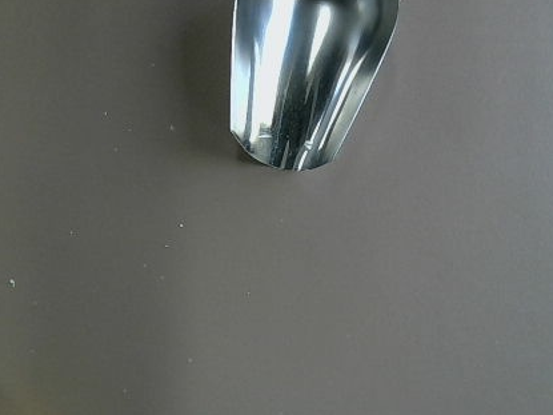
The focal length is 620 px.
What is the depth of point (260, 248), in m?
0.398
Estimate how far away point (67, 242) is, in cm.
39.5
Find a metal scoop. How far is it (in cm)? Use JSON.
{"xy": [316, 7], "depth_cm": 38.3}
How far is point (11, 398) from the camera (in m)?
0.392
